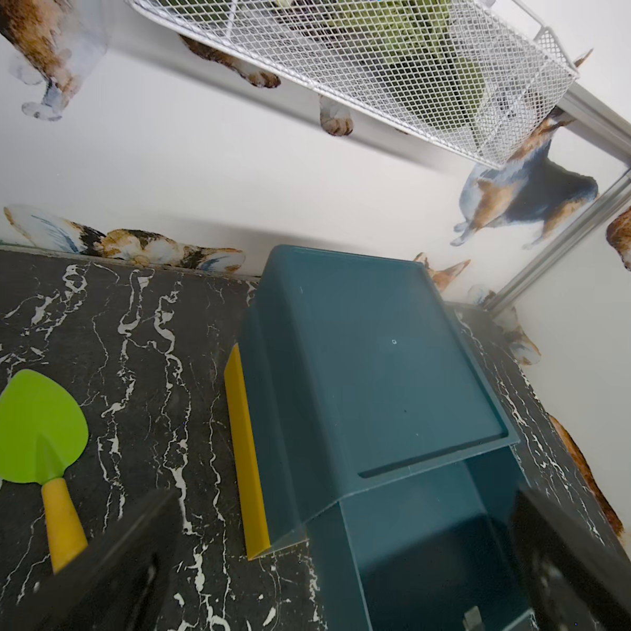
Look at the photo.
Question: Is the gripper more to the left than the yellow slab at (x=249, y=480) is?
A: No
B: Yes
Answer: A

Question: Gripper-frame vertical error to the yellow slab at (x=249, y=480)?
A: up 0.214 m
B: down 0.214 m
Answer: B

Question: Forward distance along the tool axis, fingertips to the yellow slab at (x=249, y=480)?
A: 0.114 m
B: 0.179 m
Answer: B

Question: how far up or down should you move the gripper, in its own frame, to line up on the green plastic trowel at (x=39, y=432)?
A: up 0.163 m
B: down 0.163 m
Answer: B

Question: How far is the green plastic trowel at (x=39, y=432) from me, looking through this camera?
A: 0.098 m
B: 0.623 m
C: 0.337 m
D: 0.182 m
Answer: C

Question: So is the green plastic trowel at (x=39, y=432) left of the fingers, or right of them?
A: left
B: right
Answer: A

